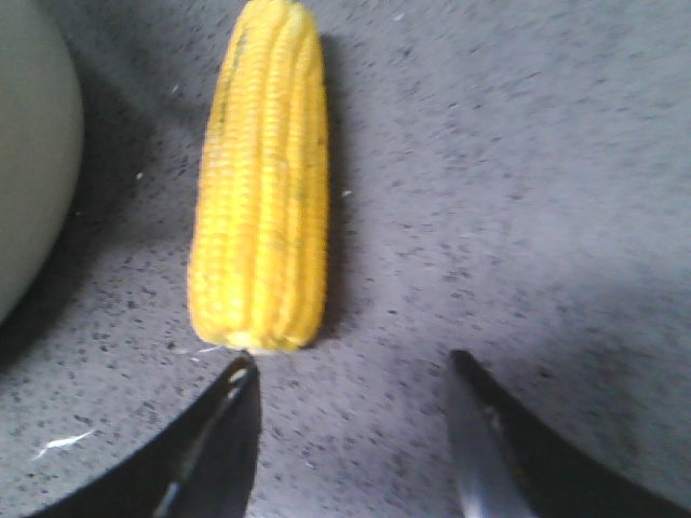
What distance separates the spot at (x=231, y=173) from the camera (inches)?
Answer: 7.6 inches, roughly.
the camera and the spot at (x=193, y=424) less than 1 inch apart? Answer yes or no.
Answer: no
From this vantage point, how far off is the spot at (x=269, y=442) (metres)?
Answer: Depth: 0.205 metres.
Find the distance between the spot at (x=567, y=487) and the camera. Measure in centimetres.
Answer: Approximately 6.7 centimetres.
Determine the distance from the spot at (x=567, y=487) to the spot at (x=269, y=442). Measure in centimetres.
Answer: Approximately 15.6 centimetres.
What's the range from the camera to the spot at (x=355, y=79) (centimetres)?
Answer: Somewhere near 26.1 centimetres.
